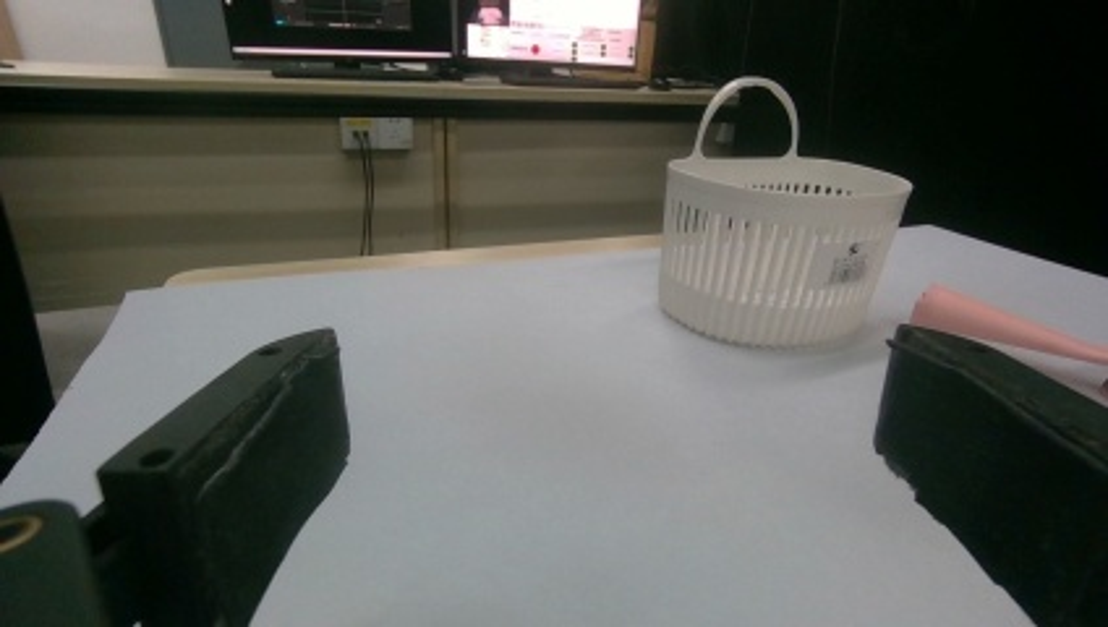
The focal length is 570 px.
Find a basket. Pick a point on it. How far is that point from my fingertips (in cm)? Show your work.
Where the fingertips would meet: at (603, 350), depth ≈ 11.4 cm
Basket: at (769, 262), depth ≈ 33.0 cm
Ahead = object depth - fingertip depth = 33.0 - 11.4 = 21.6 cm
Right of the fingertips ≈ 11.5 cm
Down from the fingertips ≈ -3.7 cm
Straight-line distance = √(ahead² + right² + down²) = √(21.6² + 11.5² + (-3.7)²) = 24.7 cm
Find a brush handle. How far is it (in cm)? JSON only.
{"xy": [981, 320], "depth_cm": 35.5}
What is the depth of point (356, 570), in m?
0.196
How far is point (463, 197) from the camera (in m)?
1.555
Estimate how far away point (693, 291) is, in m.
0.363
